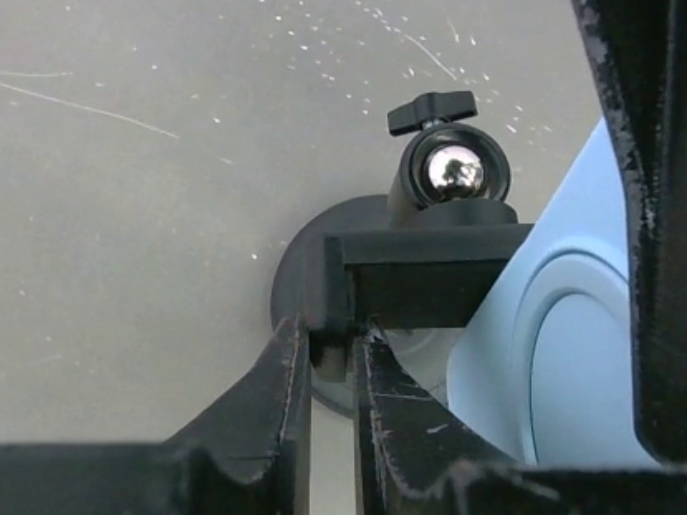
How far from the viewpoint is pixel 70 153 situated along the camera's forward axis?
33.8 centimetres

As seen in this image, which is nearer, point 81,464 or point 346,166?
point 81,464

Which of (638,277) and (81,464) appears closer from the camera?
(81,464)

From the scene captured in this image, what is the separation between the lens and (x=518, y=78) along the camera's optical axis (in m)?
0.35

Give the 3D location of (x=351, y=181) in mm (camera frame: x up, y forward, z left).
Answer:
(40, 339, -4)

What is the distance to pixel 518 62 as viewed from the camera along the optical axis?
0.36m

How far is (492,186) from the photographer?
162 mm

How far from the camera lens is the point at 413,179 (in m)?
0.16

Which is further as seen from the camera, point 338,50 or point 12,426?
point 338,50

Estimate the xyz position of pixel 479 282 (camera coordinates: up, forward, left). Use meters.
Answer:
(-0.005, 0.138, -0.029)

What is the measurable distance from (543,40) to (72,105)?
26.2 centimetres

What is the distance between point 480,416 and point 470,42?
0.27 metres

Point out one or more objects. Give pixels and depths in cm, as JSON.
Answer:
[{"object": "phone", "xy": [570, 350], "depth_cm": 10.1}, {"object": "shiny ball joint", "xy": [454, 168], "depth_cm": 16.0}, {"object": "bracket", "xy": [429, 267], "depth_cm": 13.3}]

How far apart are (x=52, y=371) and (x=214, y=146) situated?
13.9cm

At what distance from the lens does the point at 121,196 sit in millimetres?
334

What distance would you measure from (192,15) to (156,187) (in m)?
0.10

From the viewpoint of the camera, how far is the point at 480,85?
35.4 centimetres

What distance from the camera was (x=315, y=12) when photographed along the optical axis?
0.36 metres
